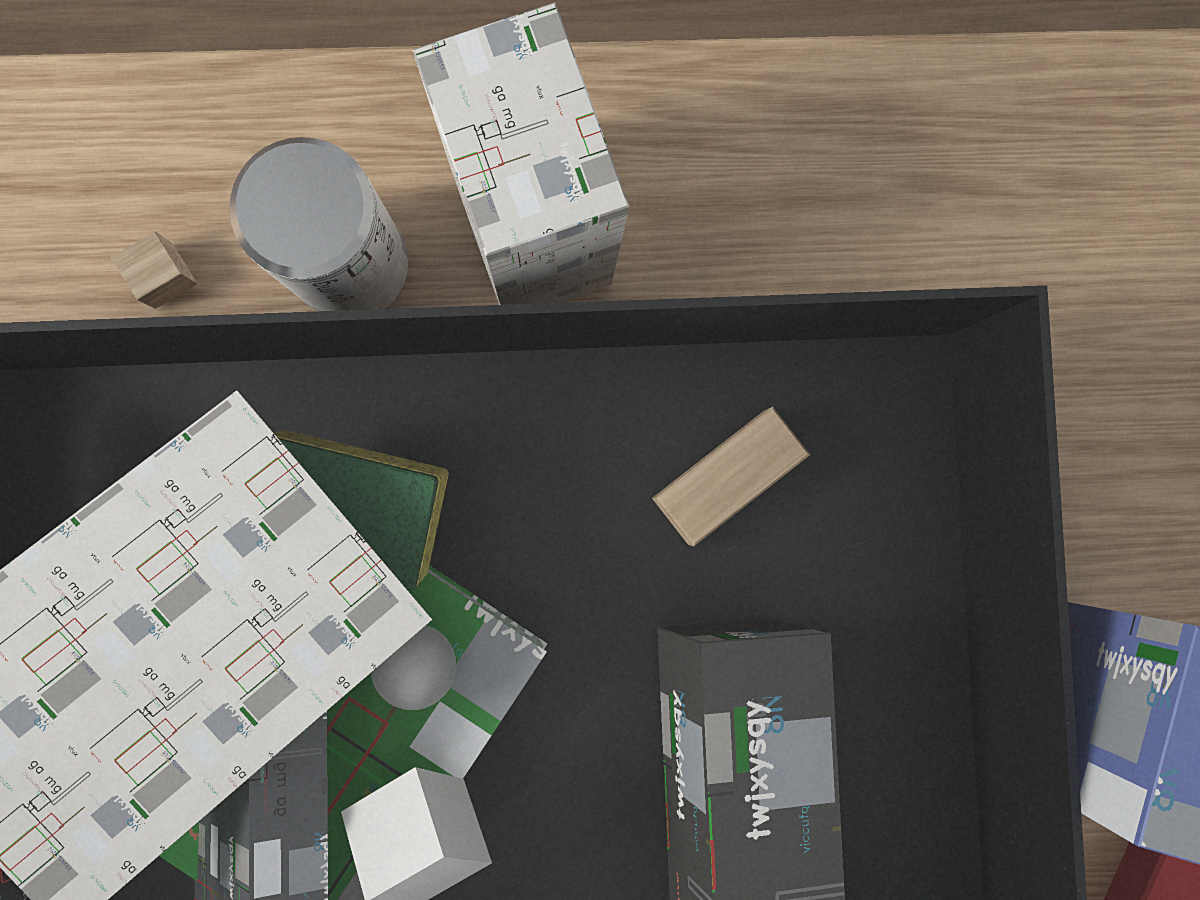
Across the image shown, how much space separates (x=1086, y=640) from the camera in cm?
54.1

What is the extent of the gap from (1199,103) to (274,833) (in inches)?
25.50

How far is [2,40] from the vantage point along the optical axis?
1.382m

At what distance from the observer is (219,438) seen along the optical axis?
49.9 cm

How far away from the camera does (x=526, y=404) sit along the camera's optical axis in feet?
2.023

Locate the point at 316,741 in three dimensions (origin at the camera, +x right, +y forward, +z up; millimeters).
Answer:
(-135, 520, -139)

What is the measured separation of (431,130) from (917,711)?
0.431 meters

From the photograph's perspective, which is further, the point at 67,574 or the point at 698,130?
the point at 698,130

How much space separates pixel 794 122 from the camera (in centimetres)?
63.4

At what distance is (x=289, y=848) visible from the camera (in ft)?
1.662

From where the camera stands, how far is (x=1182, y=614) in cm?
62.7

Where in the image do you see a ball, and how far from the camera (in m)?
(417,671), 0.531 m

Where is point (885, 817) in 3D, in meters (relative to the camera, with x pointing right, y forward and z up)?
(0.160, 0.612, -0.206)

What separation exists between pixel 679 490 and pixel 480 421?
0.393ft

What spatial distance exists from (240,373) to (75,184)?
5.65 inches

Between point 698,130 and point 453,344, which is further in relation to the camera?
point 698,130

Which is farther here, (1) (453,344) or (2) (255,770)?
(1) (453,344)

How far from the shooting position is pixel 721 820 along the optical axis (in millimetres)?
526
